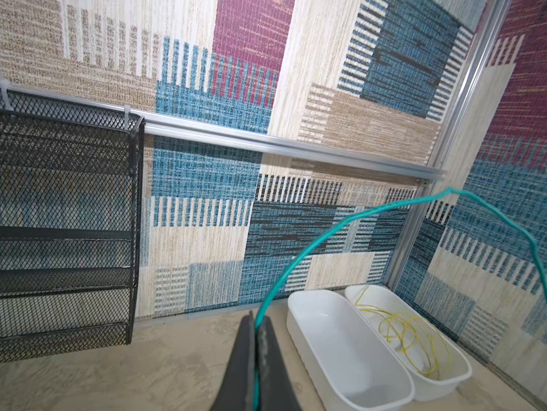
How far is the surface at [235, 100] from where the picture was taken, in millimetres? 423 mm
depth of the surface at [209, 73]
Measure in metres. 0.386 m
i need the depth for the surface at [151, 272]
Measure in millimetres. 471 mm
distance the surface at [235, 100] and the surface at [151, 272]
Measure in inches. 14.6 in
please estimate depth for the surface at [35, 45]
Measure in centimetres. 28.1 cm
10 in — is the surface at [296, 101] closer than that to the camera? no
